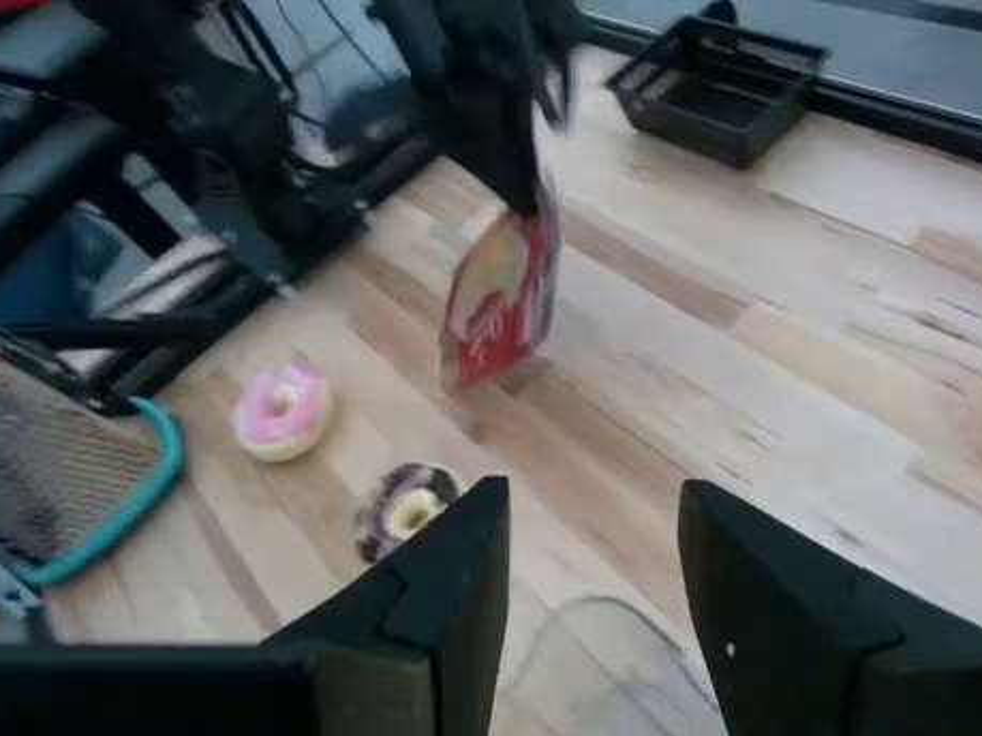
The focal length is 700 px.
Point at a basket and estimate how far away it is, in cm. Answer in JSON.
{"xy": [713, 86], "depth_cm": 64.4}
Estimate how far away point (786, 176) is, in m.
0.559
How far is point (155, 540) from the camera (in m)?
0.543
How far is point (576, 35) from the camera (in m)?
0.422
